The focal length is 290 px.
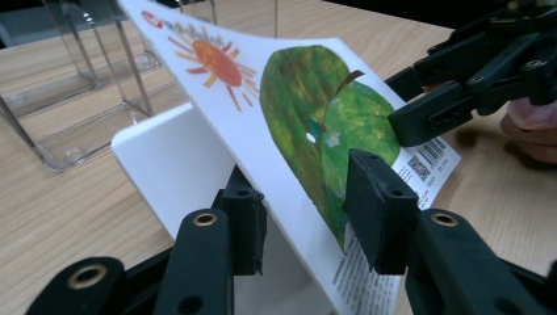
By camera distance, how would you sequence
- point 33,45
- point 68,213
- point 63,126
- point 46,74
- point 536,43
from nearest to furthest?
point 536,43 < point 68,213 < point 63,126 < point 46,74 < point 33,45

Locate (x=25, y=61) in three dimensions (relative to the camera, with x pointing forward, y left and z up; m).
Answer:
(0.338, 0.302, 0.116)

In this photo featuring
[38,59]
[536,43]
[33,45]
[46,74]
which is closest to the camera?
[536,43]

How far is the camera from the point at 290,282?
12.2 centimetres

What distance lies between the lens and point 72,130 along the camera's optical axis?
0.24 meters

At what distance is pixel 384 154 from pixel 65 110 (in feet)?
0.92

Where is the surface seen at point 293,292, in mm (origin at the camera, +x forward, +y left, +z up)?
(121, -6, -57)

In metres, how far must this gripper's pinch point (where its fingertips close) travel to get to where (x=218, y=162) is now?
0.04

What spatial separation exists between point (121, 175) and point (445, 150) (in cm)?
23.2

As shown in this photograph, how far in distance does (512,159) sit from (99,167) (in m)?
0.31

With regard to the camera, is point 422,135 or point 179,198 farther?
point 422,135

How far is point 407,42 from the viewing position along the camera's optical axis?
0.40 metres

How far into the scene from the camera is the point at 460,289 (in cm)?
4.8

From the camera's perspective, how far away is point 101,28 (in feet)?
0.68

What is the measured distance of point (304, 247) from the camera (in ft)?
0.28

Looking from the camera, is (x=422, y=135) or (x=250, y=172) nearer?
(x=250, y=172)

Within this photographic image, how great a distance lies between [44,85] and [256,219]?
325 mm

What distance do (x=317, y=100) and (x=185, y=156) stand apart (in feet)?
0.25

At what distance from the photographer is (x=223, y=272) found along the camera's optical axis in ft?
0.17

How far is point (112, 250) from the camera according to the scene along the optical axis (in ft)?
0.52

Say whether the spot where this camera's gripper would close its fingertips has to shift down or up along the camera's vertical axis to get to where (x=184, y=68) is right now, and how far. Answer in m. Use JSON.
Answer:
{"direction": "up", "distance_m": 0.042}

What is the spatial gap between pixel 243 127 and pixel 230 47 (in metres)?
0.06

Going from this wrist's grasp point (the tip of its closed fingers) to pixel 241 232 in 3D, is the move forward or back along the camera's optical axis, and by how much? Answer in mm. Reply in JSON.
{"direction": "back", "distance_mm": 37}

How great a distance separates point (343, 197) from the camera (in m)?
0.13

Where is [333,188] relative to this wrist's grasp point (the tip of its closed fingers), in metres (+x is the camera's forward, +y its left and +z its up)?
(0.016, -0.015, -0.006)

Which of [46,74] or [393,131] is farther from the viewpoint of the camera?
[46,74]

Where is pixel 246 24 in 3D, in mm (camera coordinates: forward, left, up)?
(286, 33, 135)
